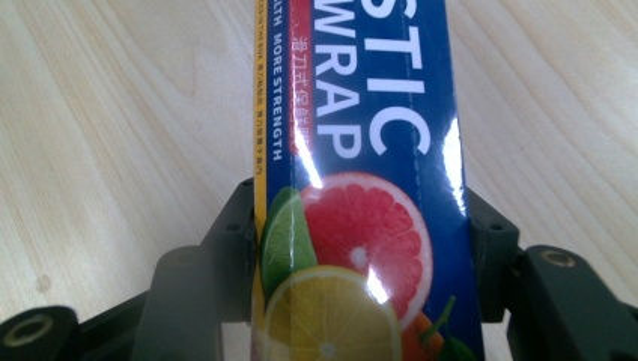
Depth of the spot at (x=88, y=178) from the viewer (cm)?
13.3

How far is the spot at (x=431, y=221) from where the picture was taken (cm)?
6.5

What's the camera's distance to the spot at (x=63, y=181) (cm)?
13.3

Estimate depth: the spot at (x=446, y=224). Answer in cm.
6.5

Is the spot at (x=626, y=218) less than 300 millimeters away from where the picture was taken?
yes

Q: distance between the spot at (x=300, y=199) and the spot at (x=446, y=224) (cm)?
3.0

